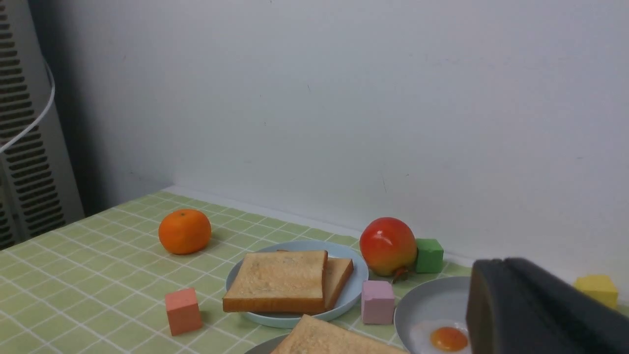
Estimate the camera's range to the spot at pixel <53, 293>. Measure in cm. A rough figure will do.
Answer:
62 cm
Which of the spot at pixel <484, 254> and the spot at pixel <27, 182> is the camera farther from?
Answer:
the spot at pixel <27, 182>
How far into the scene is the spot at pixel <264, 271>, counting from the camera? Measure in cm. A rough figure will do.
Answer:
55 cm
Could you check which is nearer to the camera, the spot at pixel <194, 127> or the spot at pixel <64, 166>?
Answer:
the spot at pixel <194, 127>
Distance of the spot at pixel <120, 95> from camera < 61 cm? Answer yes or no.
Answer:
no
